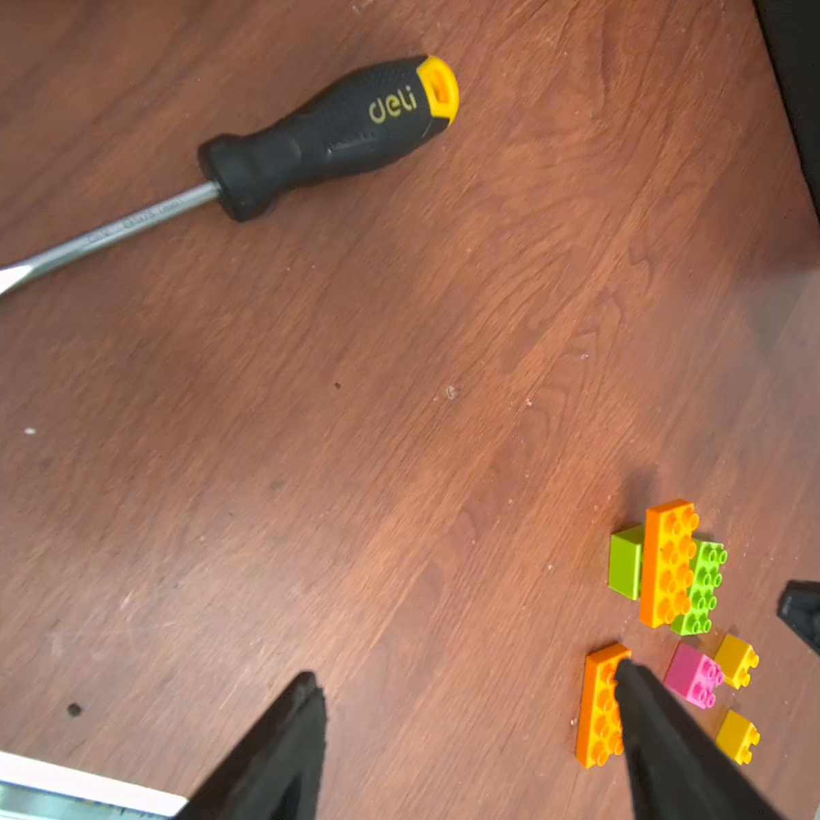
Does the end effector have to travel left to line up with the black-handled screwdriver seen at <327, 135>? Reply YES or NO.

YES.

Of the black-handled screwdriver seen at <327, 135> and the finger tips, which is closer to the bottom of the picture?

The finger tips.

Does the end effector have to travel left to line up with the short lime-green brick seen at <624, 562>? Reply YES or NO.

NO.

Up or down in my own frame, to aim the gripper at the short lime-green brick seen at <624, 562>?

Down.

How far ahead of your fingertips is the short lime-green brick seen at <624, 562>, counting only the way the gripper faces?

144 mm.

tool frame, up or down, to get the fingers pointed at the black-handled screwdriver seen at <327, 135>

Up.

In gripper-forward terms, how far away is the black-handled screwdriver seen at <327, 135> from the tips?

101 mm.

